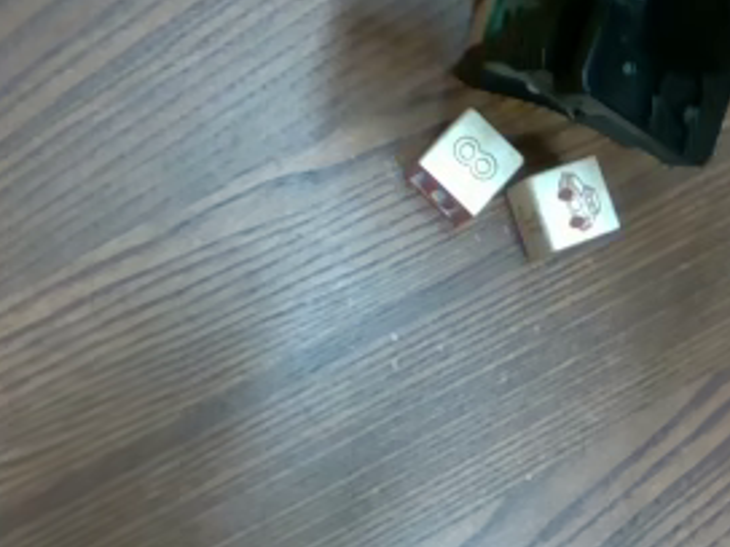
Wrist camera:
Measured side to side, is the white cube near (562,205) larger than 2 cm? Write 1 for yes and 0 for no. 1
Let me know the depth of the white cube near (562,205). Roughly 33.5 cm
